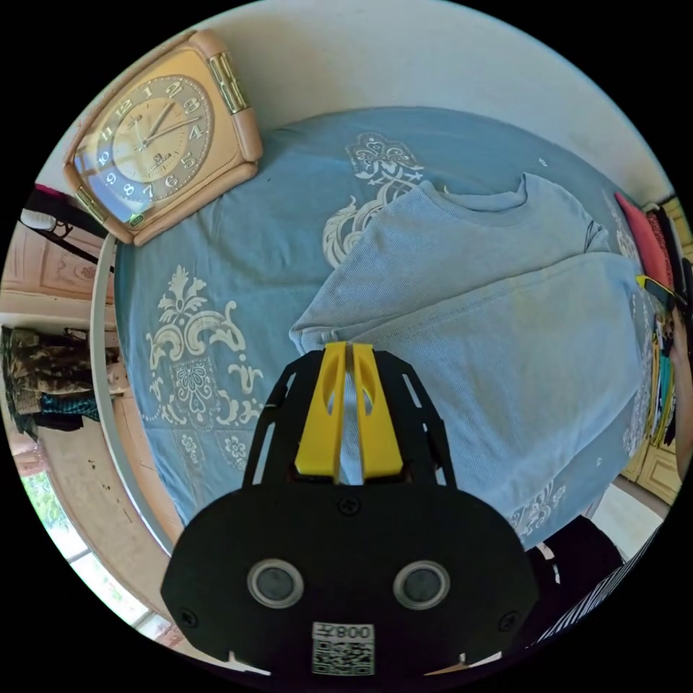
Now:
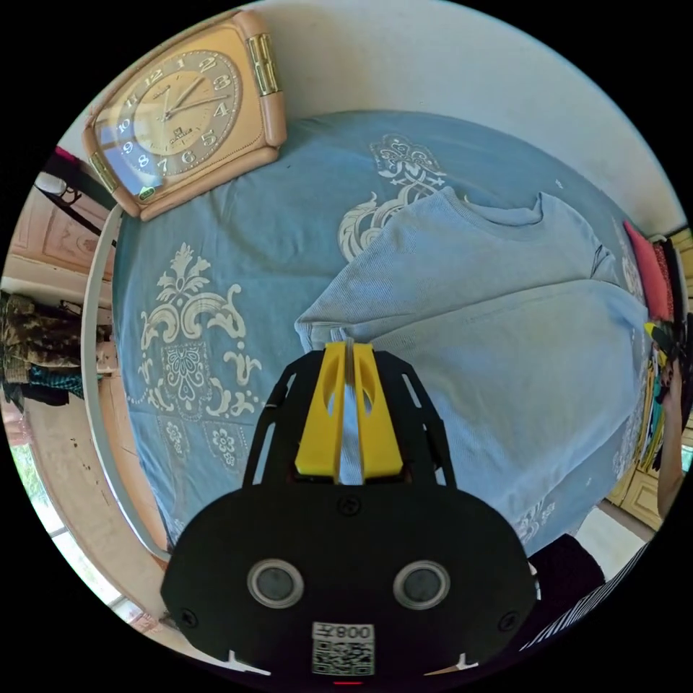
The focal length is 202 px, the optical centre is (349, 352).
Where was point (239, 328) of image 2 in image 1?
[239, 342]
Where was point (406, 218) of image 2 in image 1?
[386, 218]
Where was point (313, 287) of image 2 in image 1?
[303, 296]
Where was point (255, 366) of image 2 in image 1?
[257, 375]
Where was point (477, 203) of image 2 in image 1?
[458, 193]
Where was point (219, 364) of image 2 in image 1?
[224, 376]
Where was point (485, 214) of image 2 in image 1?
[466, 203]
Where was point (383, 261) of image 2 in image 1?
[367, 264]
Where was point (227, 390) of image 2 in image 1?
[234, 400]
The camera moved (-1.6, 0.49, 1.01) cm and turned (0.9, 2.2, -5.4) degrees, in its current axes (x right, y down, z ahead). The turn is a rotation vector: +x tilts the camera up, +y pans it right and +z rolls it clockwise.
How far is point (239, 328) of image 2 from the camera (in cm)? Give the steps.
Match in image 1: (239, 342)
Lens distortion: too large to triangulate
Estimated depth ≈ 21.7 cm
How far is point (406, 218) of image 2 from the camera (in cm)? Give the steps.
Match in image 1: (386, 218)
Lens distortion: too large to triangulate
Estimated depth ≈ 19.1 cm
